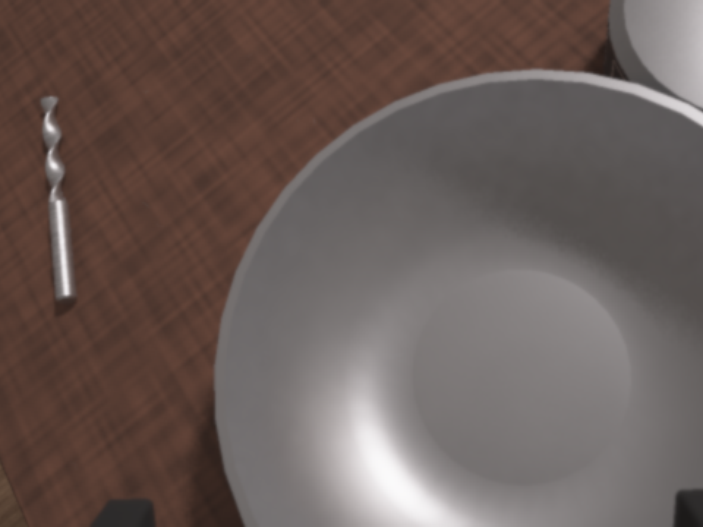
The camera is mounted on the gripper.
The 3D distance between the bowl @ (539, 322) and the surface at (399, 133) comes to 7.1 centimetres.
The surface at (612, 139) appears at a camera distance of 19.0 centimetres.
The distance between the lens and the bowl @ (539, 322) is 20.3 centimetres.
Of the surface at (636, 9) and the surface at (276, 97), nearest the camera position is the surface at (636, 9).
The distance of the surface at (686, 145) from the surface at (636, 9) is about 4.5 centimetres.
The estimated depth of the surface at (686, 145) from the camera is 17.7 centimetres.
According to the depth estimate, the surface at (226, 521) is 21.7 centimetres from the camera.
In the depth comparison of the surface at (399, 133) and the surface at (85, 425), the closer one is the surface at (399, 133).
